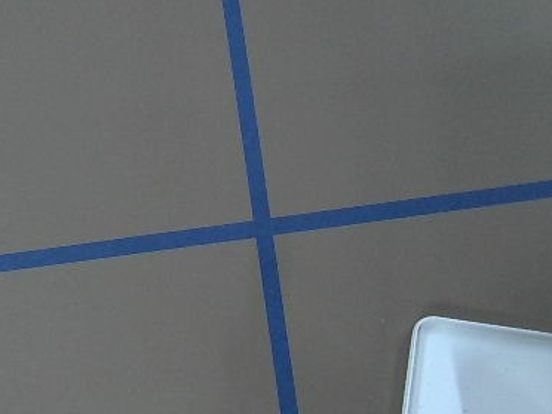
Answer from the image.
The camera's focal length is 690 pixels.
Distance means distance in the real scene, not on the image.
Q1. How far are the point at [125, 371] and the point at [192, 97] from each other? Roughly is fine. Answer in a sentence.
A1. They're about 0.16 m apart.

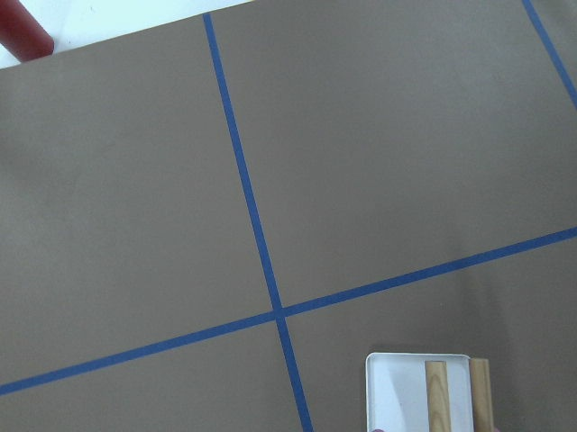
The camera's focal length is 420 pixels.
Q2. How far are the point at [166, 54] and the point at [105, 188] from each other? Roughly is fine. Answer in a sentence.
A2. They're about 0.19 m apart.

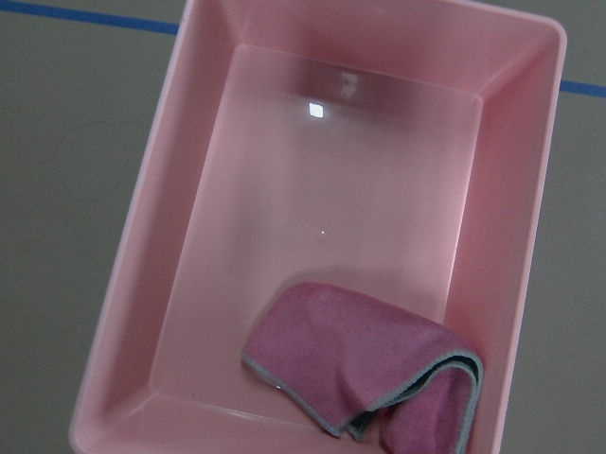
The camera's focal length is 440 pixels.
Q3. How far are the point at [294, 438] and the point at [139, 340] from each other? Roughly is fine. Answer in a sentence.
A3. They're about 0.13 m apart.

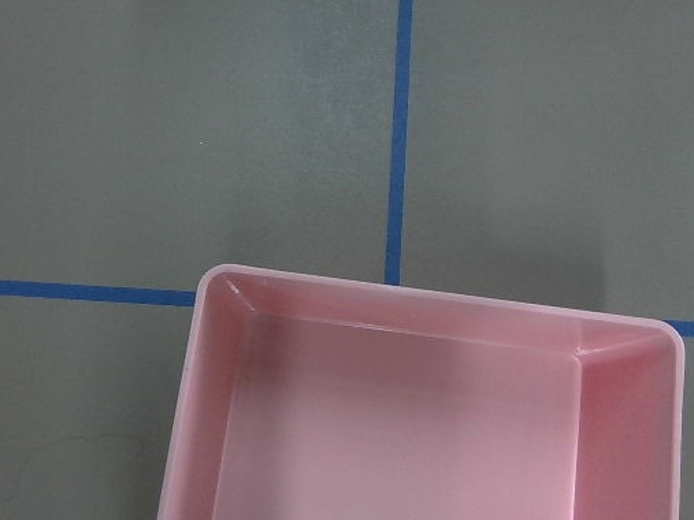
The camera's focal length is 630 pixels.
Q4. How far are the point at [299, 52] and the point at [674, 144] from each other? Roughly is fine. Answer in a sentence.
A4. They're about 0.27 m apart.

